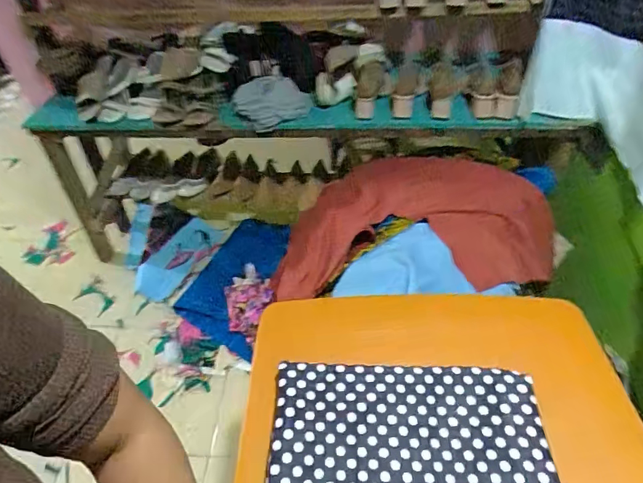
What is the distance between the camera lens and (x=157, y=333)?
1.477 meters

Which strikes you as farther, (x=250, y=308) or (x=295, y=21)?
(x=250, y=308)

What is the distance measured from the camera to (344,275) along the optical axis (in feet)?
2.959

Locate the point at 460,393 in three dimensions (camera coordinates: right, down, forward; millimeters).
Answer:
(169, 185, 544)

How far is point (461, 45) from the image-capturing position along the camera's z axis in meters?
1.255

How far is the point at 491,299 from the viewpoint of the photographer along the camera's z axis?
2.203ft

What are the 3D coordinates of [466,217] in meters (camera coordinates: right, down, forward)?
(0.332, -0.056, 1.024)

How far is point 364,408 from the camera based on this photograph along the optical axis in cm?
52.8

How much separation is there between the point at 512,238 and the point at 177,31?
113.0cm

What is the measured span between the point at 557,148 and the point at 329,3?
0.699m

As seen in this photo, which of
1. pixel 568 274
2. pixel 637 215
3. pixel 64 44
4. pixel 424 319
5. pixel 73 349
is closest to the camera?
pixel 73 349

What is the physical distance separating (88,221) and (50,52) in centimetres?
52.9

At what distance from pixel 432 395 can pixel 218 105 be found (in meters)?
1.002

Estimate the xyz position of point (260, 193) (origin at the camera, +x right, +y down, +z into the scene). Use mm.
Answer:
(-227, -177, 1660)

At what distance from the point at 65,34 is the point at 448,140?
1194 millimetres

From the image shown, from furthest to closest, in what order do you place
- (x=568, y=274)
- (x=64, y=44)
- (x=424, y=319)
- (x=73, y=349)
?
(x=64, y=44) → (x=568, y=274) → (x=424, y=319) → (x=73, y=349)

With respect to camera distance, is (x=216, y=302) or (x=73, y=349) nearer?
(x=73, y=349)

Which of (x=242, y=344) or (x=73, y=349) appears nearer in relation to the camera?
(x=73, y=349)

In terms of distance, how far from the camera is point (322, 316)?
67.7 cm

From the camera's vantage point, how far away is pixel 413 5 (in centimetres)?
106.3

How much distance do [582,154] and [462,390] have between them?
868 millimetres

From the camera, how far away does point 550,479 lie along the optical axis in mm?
478

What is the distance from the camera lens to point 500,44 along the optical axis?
1.237 m
